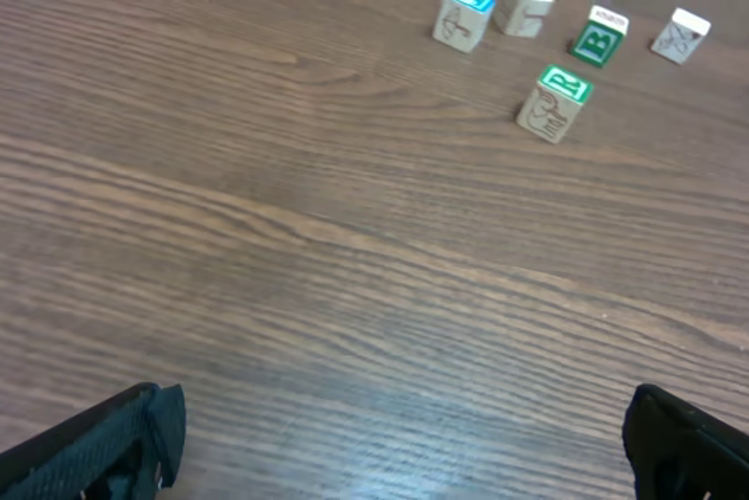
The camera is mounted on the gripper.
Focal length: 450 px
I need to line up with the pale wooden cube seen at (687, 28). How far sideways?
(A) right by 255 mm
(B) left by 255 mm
A
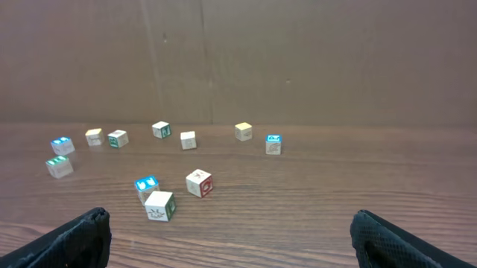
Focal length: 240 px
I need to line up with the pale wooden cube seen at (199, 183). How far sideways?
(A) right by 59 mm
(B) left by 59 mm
B
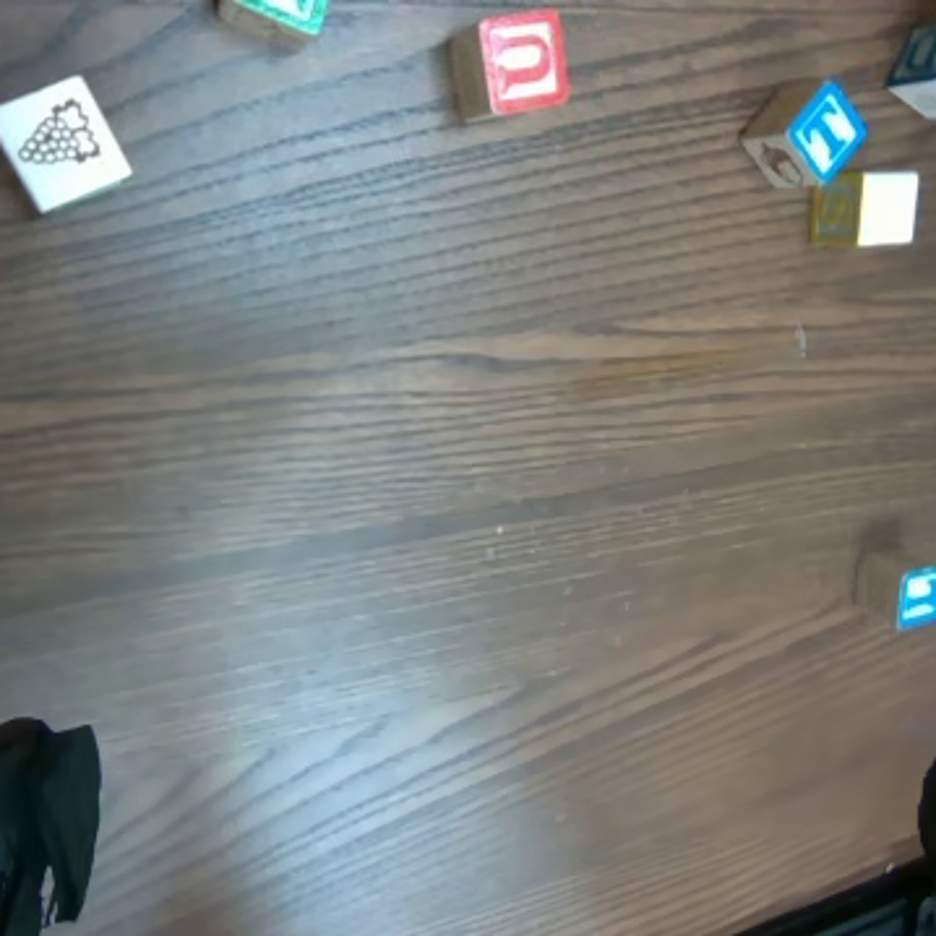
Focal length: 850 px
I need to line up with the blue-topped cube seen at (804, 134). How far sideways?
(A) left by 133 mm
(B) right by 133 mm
B
